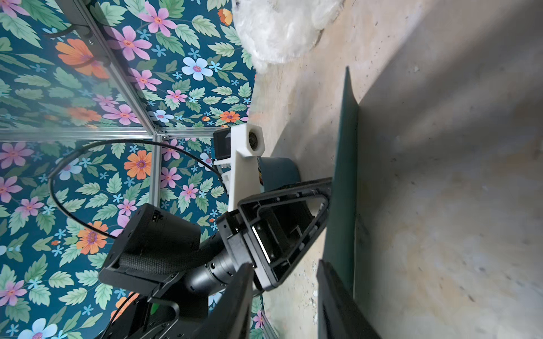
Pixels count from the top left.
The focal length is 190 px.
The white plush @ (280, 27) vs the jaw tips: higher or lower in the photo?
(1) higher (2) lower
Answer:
1
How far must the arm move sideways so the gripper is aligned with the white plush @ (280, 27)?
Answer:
left 0.1 centimeters
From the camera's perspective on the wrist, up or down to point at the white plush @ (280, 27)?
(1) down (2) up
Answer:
2
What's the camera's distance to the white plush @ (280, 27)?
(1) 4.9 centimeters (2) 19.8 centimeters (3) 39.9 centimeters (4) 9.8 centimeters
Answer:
2
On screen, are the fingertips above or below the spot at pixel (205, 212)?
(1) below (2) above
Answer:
1
